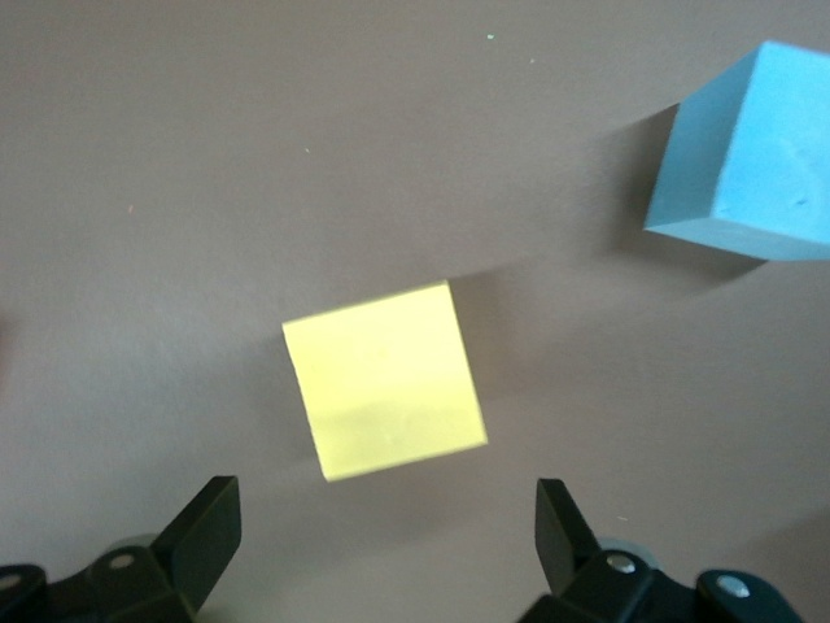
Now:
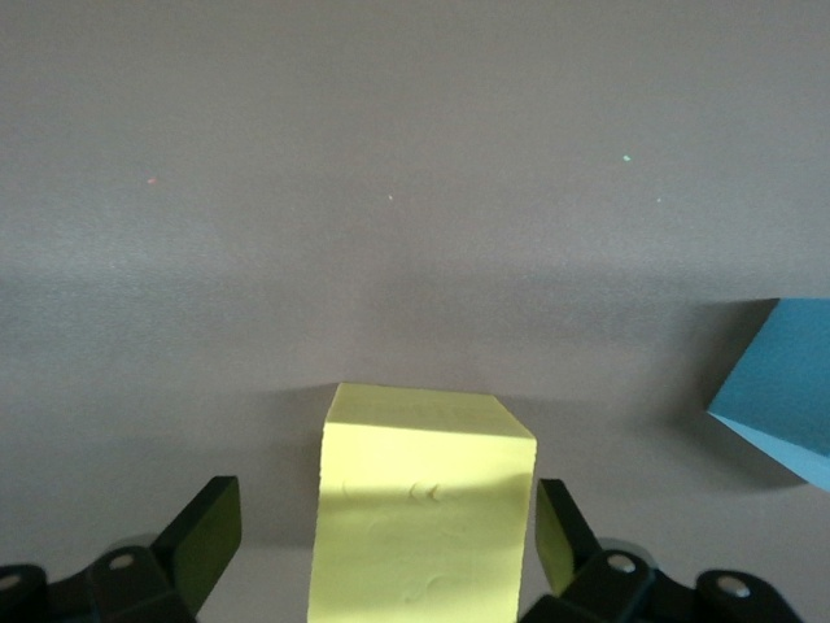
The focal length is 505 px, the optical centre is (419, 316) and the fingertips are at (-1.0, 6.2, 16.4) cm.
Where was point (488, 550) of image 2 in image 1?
[441, 382]
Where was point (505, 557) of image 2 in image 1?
[457, 384]
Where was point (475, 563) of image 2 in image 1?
[435, 395]
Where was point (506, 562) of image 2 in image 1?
[459, 388]
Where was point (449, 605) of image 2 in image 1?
[426, 434]
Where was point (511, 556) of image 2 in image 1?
[462, 381]
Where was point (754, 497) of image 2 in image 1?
[720, 291]
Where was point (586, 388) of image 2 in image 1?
[527, 247]
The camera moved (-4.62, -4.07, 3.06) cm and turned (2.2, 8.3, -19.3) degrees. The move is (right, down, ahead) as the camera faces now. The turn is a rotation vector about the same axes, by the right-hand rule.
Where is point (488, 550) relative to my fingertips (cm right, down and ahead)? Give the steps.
Same point in image 1: (441, 382)
Lens distortion: small
Corrected for the turn = (441, 382) rotated by (-2.2, -8.3, 19.3) degrees = (342, 393)
Parallax in y = 393 - 550 = -157 px
Pixels from centre = 393 - 316 = 77 px
Depth = (focal length * move down - pixels from centre * move ahead) / parallax = (505 * (-4.07) - 77 * 3.06) / (-157) = (-2055.35 - 235.62) / (-157) = -2290.97 / (-157) = 14.6 cm
Right of the camera = (x - centre x) * depth / focal length = (488 - 419) * 14.6 / 505 = 2.0 cm
Down from the camera = (y - centre y) * depth / focal length = (550 - 316) * 14.6 / 505 = 6.8 cm
Offset = (right, down, depth) - fingertips = (2.0, 6.8, 14.6) - (-1.0, 6.2, 16.4) = (3.0, 0.6, -1.8) cm
Between the fingers? maybe
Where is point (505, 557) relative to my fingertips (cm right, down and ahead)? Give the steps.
Same point in image 1: (457, 384)
Lens distortion: small
Corrected for the turn = (457, 384) rotated by (-2.2, -8.3, 19.3) degrees = (357, 400)
Parallax in y = 400 - 557 = -157 px
Pixels from centre = 400 - 316 = 84 px
Depth = (focal length * move down - pixels from centre * move ahead) / parallax = (505 * (-4.07) - 84 * 3.06) / (-157) = (-2055.35 - 257.04) / (-157) = -2312.39 / (-157) = 14.7 cm
Right of the camera = (x - centre x) * depth / focal length = (505 - 419) * 14.7 / 505 = 2.5 cm
Down from the camera = (y - centre y) * depth / focal length = (557 - 316) * 14.7 / 505 = 7.0 cm
Offset = (right, down, depth) - fingertips = (2.5, 7.0, 14.7) - (-1.0, 6.2, 16.4) = (3.5, 0.8, -1.7) cm
Between the fingers? maybe
